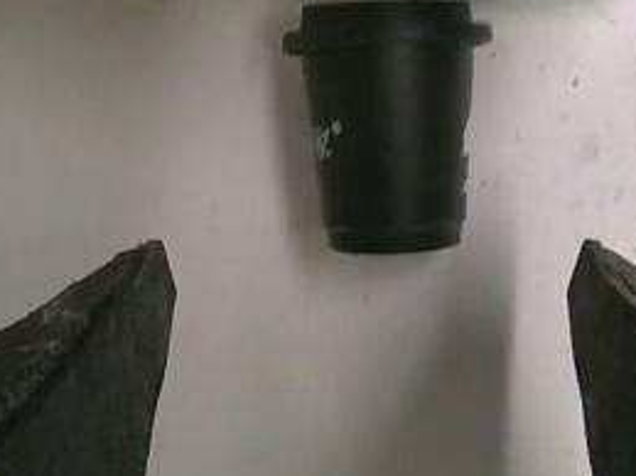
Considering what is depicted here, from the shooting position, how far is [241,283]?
0.191 m

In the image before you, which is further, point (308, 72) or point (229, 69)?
point (229, 69)

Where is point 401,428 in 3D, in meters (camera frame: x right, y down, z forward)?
(0.016, 0.035, 0.182)

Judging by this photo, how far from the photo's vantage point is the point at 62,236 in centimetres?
20.2

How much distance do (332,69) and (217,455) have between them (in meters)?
0.080

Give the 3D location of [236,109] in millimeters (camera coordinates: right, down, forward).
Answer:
(-16, -26, 193)

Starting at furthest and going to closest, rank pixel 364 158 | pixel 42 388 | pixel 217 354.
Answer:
pixel 217 354 → pixel 364 158 → pixel 42 388

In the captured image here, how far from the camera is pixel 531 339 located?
177 mm

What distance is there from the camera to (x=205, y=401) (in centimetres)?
19.2

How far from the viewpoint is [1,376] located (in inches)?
3.72

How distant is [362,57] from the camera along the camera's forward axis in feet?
0.509

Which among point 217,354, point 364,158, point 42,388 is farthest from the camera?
point 217,354

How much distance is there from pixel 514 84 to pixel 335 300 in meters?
0.053

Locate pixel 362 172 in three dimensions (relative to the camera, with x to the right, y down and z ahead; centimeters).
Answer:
(0.7, -1.1, 16.1)

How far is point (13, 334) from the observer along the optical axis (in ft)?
0.354

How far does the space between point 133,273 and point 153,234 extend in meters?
0.067

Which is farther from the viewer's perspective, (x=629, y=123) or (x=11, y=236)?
(x=11, y=236)

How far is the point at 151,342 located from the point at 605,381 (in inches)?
2.48

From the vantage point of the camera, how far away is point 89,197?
201mm

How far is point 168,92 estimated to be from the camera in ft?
0.648

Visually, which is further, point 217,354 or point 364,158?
point 217,354

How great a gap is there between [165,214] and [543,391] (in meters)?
0.081

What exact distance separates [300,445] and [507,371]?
0.137 feet
